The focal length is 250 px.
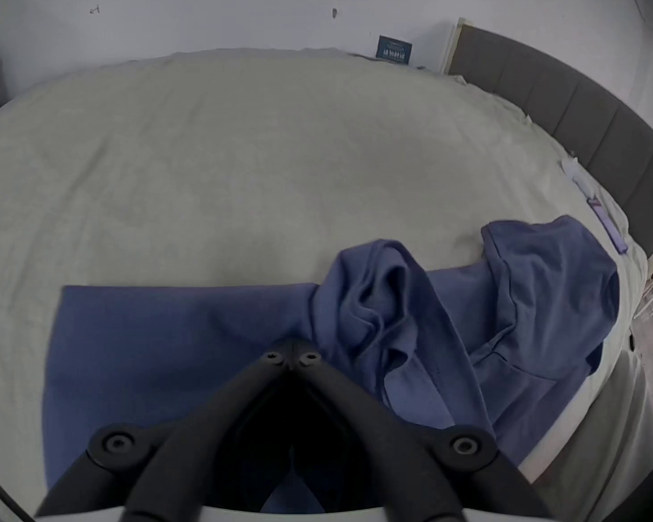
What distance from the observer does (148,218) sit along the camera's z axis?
15.1cm

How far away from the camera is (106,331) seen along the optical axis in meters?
0.100

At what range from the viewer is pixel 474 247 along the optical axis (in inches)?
8.18

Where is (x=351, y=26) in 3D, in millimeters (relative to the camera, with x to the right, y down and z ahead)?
(142, -950, 731)

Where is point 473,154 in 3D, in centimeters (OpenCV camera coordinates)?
(23.1, -15.5, 32.7)

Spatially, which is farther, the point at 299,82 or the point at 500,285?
the point at 299,82

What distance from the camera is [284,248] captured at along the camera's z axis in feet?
0.539

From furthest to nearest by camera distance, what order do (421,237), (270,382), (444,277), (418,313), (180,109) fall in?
(180,109) > (421,237) > (444,277) > (418,313) > (270,382)

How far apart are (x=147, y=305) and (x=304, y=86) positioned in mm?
406

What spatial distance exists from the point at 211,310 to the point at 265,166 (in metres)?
0.140

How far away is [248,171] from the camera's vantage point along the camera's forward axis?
200 mm

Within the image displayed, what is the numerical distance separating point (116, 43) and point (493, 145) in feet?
4.193

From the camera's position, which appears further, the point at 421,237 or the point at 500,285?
the point at 421,237

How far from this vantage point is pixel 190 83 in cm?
31.2

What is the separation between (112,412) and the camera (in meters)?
0.081

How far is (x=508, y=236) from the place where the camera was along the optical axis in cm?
19.1

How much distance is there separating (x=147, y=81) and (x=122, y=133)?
0.245m

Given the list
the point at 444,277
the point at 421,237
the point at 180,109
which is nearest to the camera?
the point at 444,277

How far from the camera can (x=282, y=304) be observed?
129 millimetres

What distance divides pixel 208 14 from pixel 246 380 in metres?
1.114

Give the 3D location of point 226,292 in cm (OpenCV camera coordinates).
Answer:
(-5.3, 1.8, 12.8)

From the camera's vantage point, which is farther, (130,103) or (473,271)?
(130,103)

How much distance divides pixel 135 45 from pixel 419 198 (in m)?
1.144
